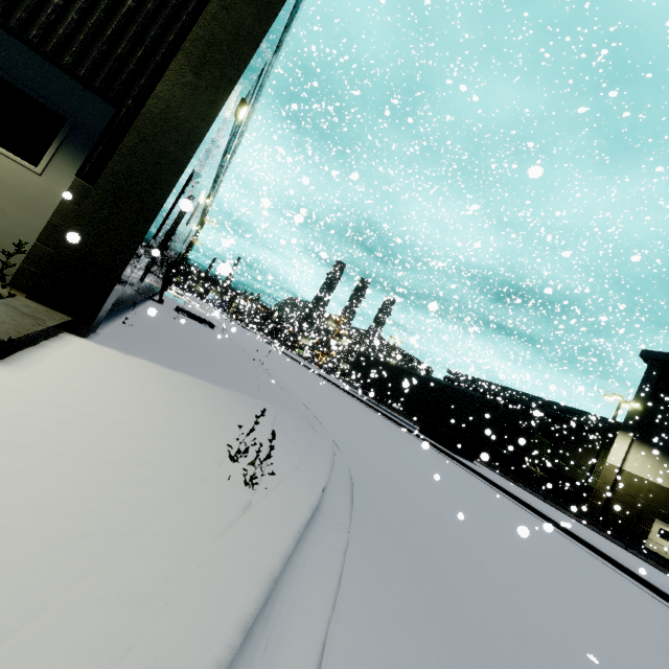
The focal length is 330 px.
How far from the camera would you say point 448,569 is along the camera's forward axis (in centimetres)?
369

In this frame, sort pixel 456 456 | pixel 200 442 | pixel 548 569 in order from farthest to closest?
pixel 456 456 → pixel 548 569 → pixel 200 442

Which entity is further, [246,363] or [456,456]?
[456,456]

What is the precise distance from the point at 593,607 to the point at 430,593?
4120 mm

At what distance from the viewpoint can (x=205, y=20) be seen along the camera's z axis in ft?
13.7

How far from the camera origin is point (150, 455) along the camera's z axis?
2291mm

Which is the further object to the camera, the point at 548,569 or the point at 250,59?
the point at 548,569

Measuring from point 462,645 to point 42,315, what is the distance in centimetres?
482

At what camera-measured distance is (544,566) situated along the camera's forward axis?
19.7 feet

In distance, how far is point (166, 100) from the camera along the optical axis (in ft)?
13.5

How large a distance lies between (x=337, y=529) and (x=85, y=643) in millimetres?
2392

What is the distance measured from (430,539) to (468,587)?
788mm

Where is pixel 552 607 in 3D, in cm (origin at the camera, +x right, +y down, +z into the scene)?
(272, 341, 417)

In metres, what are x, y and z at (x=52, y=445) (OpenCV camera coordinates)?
(-1.57, 0.62, 1.87)

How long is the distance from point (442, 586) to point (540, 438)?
30553mm

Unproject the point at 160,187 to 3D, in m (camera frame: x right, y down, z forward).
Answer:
(-2.18, -1.84, 4.20)

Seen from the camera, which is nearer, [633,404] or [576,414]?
[633,404]

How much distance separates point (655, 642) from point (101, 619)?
777cm

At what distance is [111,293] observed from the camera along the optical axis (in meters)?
4.13

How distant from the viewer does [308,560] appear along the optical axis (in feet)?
7.82

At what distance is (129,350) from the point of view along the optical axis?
182 inches

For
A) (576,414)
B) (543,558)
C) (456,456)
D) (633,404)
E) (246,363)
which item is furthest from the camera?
(576,414)

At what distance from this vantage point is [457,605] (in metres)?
3.02
